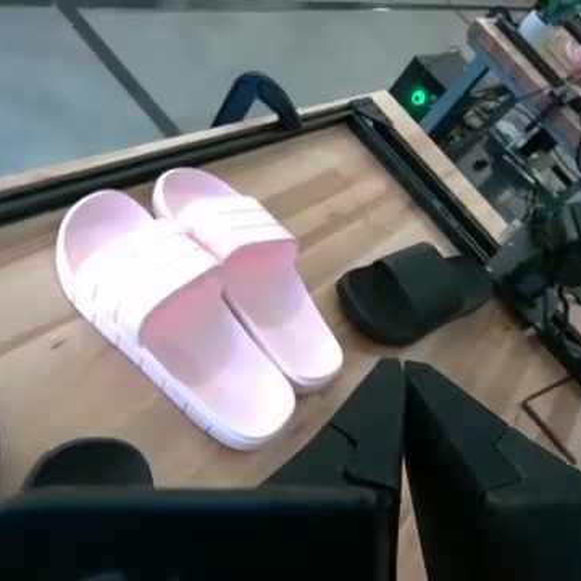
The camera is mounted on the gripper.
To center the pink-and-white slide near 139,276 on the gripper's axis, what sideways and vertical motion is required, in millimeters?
left 179; down 66

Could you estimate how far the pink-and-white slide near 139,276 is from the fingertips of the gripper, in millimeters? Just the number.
335

